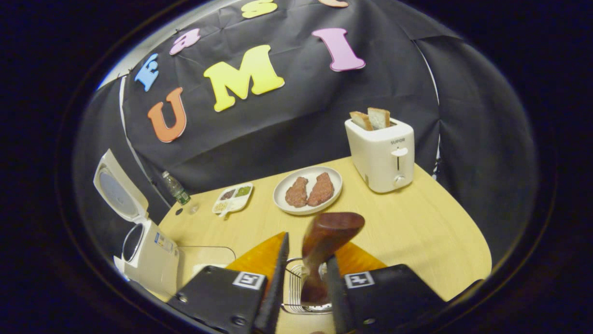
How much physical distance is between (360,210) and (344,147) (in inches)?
17.05

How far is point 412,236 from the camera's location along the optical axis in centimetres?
20.4

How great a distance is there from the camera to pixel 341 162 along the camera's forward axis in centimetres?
53.5

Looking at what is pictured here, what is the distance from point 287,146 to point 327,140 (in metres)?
0.182

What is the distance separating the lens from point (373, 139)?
0.899 feet

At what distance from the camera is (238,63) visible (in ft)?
1.771

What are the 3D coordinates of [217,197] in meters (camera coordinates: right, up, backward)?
(-0.341, -0.147, -0.596)

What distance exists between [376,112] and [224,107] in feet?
2.098

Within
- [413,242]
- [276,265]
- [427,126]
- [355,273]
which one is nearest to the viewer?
[355,273]

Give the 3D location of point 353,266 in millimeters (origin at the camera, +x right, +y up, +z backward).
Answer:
(37, -73, -77)

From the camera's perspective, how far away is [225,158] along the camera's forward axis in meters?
0.724

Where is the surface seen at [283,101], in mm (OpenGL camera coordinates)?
(-59, 317, -614)

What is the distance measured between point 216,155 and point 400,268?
0.819 meters

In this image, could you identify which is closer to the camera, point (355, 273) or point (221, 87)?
point (355, 273)

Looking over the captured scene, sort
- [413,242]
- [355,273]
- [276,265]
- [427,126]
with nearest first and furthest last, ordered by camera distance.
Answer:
1. [355,273]
2. [276,265]
3. [413,242]
4. [427,126]

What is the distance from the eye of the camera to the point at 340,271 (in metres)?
0.072

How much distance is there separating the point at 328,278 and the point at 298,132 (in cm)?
65.0

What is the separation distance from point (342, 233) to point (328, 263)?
0.037 m

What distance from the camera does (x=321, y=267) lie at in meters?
0.094

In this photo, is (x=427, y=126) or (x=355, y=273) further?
(x=427, y=126)

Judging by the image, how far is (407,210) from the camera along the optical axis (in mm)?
261

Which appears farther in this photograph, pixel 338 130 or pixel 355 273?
pixel 338 130

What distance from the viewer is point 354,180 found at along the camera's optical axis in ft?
1.397
